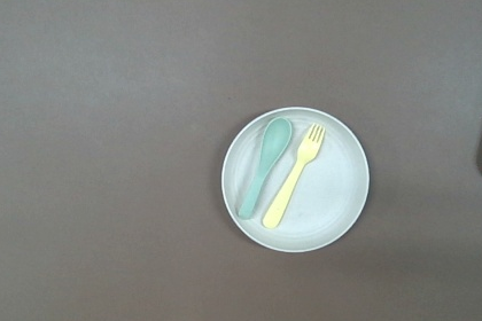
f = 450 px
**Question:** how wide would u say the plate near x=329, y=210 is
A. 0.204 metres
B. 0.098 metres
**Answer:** A

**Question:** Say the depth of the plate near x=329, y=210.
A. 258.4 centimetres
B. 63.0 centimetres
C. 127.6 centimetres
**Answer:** B

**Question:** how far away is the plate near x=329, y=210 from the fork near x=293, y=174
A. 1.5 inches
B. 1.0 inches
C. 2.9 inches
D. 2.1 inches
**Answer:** C

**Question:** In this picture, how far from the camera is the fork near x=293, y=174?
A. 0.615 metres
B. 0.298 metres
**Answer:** A

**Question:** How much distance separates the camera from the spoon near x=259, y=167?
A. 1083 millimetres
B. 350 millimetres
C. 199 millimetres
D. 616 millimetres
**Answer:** D

